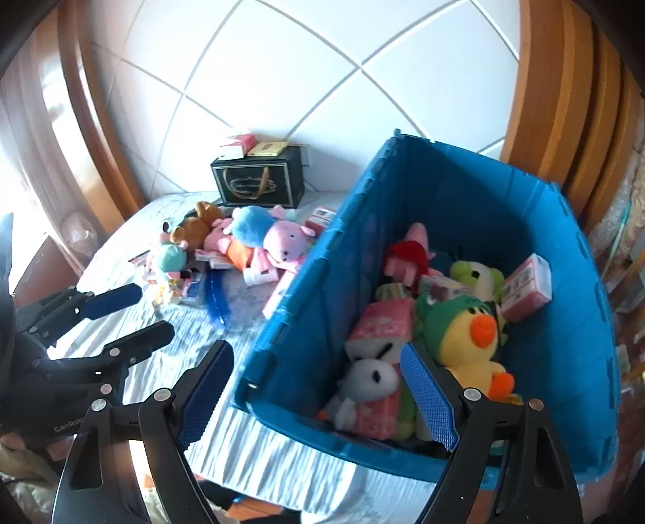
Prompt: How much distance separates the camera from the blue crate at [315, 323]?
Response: I'd say 22.3 centimeters.

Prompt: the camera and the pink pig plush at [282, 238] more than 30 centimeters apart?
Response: yes

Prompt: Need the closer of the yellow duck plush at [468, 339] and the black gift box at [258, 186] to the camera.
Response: It looks like the yellow duck plush is nearer.

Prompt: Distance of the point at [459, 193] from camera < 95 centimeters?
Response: yes

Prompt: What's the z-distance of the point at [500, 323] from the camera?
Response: 37.4 centimeters or so.

